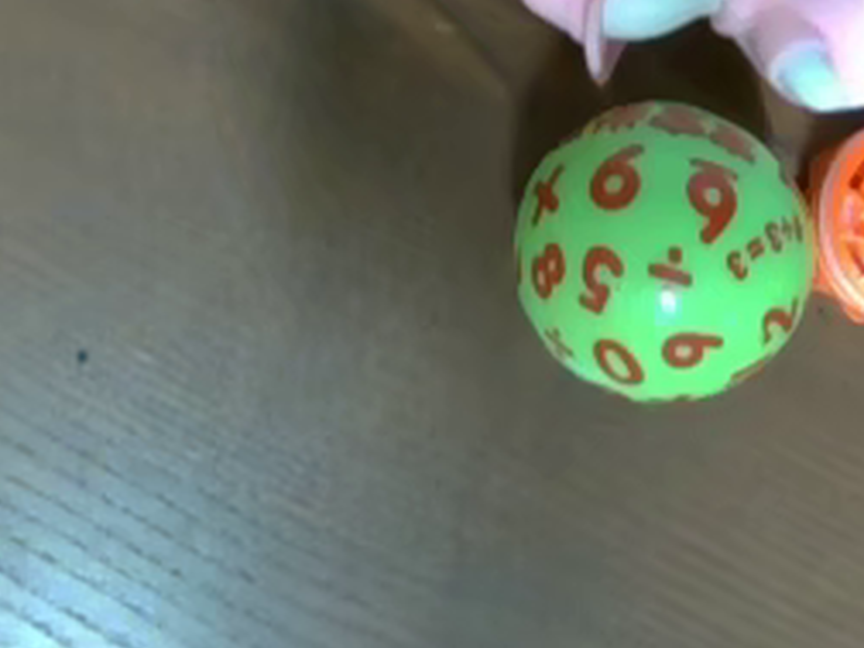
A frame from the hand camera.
What is the depth value of the green ball? Give it in mm. Roughly is fine.
220 mm

Can you estimate how wide the green ball actually is? Give it in mm. Roughly is fine.
62 mm

